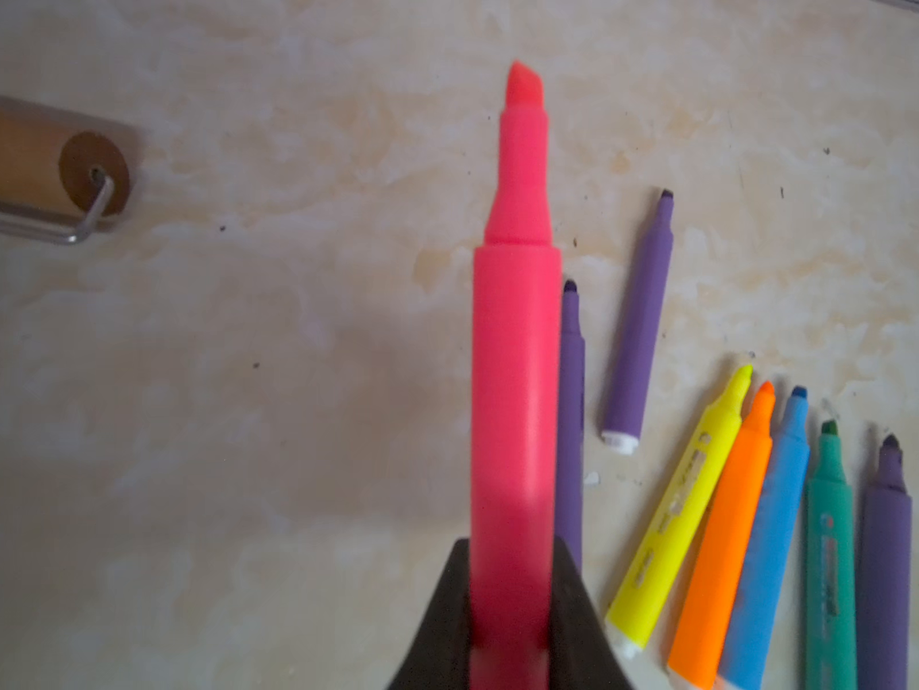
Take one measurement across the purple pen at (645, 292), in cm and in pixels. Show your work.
Actual size ~ 12.1 cm
Edges: (617, 451), (663, 190)
Apparent size = sqrt((663 - 617)**2 + (451 - 190)**2) = 265 px
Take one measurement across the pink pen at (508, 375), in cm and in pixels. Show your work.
Actual size ~ 1.4 cm
Edges: (472, 375), (557, 377)
Apparent size = sqrt((557 - 472)**2 + (377 - 375)**2) = 85 px
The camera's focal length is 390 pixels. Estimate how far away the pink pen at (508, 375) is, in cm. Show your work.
Distance = focal length * actual size / apparent size = 390 * 1.4 / 85 = 6.4 cm
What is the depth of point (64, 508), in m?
0.130
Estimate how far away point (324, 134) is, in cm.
17.9
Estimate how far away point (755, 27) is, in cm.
24.4
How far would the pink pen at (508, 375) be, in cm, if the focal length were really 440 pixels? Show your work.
Distance = focal length * actual size / apparent size = 440 * 1.4 / 85 = 7.2 cm
